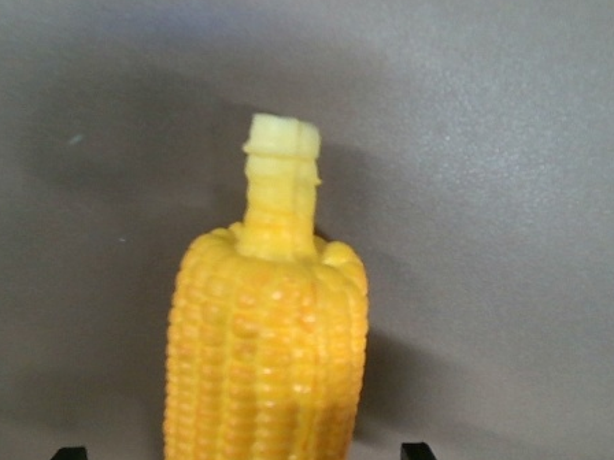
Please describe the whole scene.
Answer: A yellow corn cob, possibly a toy, lies on a plain, smooth surface with its pale, narrow end pointing towards the top of the photo. Its lower end is cut off by the bottom edge, where two small dark tips, probably the gripper's, can be seen on either side. Soft shadows fall on the surface around it.
What depth would a depth sensor at the camera report for the corn near (265, 364)?
Answer: 11.9 cm
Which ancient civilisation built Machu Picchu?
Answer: Machu Picchu was built by the Inca.
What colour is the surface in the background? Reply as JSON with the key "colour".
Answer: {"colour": "grey"}
How far away does the surface at (332, 23) sit from the point where this was shot?
Answer: 14.1 cm
Would you say the surface at (447, 307) sits under 20 cm away from the camera?
Answer: yep
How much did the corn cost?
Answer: Can't tell from the photo.
depth of the surface at (322, 425)
Answer: 12.5 cm
